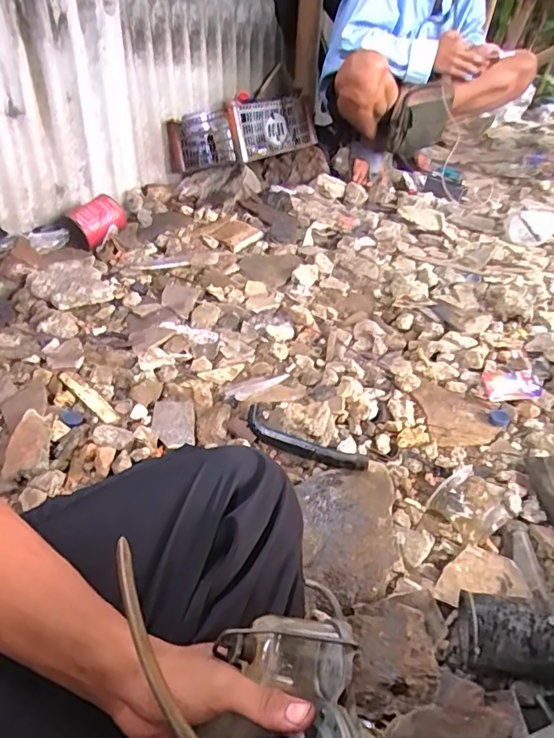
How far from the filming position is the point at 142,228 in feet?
4.297

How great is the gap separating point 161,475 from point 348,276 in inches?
34.25

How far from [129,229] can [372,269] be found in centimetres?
61.9

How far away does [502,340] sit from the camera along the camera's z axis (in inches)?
41.21

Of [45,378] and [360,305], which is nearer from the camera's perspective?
[45,378]

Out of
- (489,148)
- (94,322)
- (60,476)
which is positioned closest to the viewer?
(60,476)

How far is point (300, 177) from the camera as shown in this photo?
1.607 meters

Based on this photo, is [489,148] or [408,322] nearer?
[408,322]

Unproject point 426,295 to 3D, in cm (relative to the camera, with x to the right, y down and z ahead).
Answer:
(33.7, -16.5, 116.1)

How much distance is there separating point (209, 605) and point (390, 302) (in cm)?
89.4

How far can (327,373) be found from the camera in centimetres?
95.0

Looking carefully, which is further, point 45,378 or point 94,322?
point 94,322

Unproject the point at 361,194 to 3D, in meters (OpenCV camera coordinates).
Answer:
(0.250, -0.520, 1.540)

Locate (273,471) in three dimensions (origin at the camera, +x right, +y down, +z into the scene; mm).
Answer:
(-3, 93, 462)

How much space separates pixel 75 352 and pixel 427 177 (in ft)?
4.184

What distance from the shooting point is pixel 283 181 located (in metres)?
1.632

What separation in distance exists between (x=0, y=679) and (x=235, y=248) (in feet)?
3.448

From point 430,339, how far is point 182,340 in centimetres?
49.2

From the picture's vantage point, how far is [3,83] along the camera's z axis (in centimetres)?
105.4

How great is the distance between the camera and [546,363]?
0.982 m

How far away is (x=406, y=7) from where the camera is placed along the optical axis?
1235 mm

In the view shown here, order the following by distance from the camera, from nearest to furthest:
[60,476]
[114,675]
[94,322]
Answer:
[114,675], [60,476], [94,322]

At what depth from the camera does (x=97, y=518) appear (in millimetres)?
438
